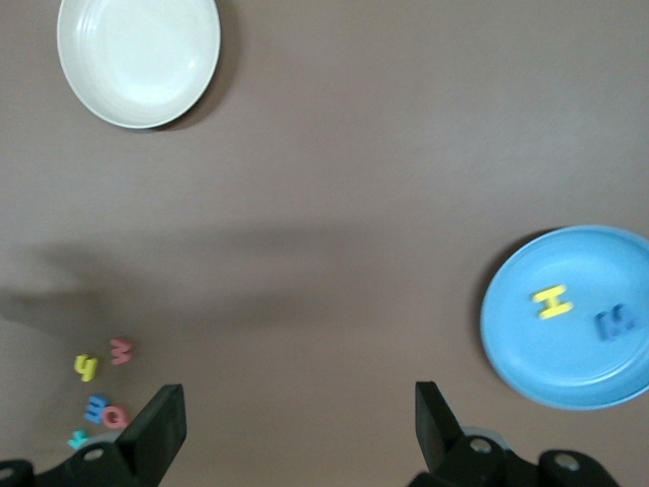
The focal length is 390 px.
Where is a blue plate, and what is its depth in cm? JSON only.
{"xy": [582, 357], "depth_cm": 42.6}
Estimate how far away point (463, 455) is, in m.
0.10
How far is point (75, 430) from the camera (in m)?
0.55
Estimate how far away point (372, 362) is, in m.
0.47
